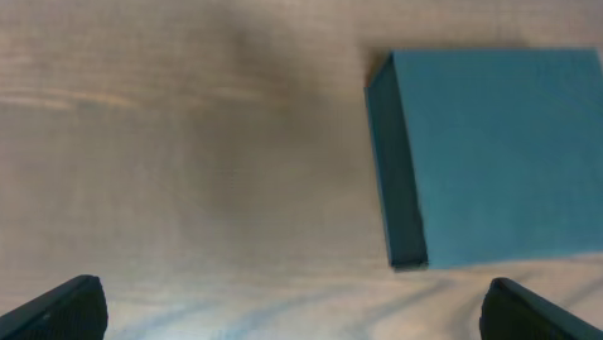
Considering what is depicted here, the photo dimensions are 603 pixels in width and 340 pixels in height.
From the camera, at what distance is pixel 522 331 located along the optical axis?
0.080 m

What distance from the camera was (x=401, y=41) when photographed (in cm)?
44.7

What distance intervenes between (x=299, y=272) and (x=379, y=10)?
29.5 cm

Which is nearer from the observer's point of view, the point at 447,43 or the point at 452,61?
the point at 452,61

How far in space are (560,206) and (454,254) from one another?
0.336 ft

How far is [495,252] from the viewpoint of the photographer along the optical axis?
31.3cm

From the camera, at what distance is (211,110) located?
39.3 cm

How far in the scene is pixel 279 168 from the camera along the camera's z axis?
38.9 centimetres

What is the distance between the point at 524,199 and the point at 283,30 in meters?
0.277

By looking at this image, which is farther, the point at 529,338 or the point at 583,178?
the point at 583,178

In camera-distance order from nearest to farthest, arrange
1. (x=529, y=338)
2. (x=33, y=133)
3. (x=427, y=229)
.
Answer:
(x=529, y=338) → (x=427, y=229) → (x=33, y=133)

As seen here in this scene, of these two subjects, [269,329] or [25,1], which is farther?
[25,1]

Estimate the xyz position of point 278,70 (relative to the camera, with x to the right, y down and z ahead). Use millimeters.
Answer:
(-24, -102, 415)

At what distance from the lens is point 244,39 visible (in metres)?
0.417

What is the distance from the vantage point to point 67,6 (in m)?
0.396

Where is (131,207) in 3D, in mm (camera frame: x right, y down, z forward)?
(-150, 33, 358)

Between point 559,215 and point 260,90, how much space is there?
28.2cm

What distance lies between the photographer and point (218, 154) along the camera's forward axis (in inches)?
15.08

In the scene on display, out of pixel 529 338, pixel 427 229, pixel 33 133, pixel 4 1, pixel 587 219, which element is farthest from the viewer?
pixel 4 1

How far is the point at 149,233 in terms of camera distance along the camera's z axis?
1.166 feet

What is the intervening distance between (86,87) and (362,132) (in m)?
0.270

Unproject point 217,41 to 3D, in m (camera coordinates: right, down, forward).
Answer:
(-0.086, -0.132, 0.412)

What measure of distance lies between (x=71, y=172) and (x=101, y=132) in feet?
0.145
